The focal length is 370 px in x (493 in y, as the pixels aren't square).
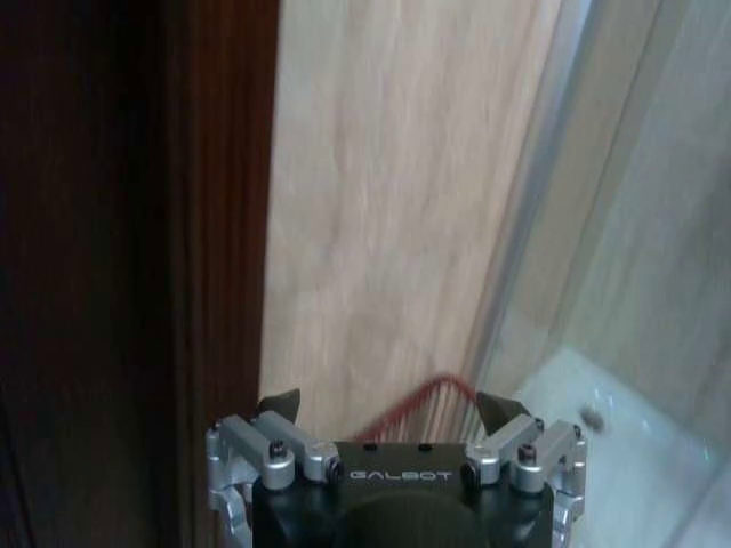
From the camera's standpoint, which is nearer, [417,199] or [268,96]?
[268,96]

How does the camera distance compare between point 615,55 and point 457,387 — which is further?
point 457,387

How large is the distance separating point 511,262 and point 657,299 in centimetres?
89.4

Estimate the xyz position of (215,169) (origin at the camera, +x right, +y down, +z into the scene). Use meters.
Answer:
(-0.124, -0.065, 0.299)

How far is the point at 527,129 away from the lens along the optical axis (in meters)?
0.65

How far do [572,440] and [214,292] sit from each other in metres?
0.29

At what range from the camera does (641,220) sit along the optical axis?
4.136 ft

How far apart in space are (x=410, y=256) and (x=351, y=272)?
0.369ft

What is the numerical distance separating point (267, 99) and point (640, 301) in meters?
1.43

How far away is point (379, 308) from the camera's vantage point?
0.54 metres

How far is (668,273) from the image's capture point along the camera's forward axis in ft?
4.03

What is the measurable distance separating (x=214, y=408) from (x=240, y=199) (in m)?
0.16

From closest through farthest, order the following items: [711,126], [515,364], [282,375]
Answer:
1. [282,375]
2. [515,364]
3. [711,126]

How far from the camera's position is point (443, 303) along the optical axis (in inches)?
25.97

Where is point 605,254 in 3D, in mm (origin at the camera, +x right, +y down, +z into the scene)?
(852, -65, 1345)

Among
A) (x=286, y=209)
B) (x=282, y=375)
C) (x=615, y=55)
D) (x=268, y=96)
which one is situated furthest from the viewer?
(x=615, y=55)

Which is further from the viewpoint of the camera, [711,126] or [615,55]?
[711,126]

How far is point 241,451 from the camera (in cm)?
15.2

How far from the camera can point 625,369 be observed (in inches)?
53.02

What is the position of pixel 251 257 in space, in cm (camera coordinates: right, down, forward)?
(-10.9, -1.4, 34.4)

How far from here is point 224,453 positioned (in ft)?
0.54

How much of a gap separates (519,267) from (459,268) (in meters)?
0.14

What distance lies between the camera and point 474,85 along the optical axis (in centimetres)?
50.8
